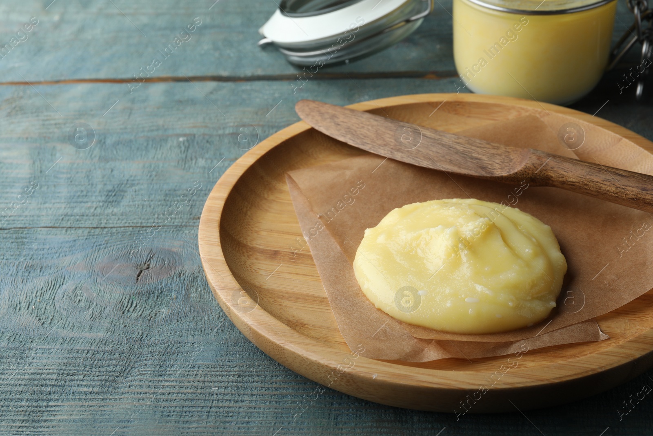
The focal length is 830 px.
Q: Quick one: depth of the ghee butter seen at (x=461, y=265)? Roughly is fine.
A: 13 inches
Q: What's the camera depth reading for the spot at (x=324, y=223)? Roughly is fine.
A: 15 inches
Q: Along the optical axis, what's the offset from the spot at (x=538, y=261) to the spot at (x=27, y=197)? Roughly is fine.
A: 4 inches
Q: How far does the ghee butter seen at (x=461, y=265) sit from the spot at (x=27, y=197)? Roughly is fine.
A: 9 inches
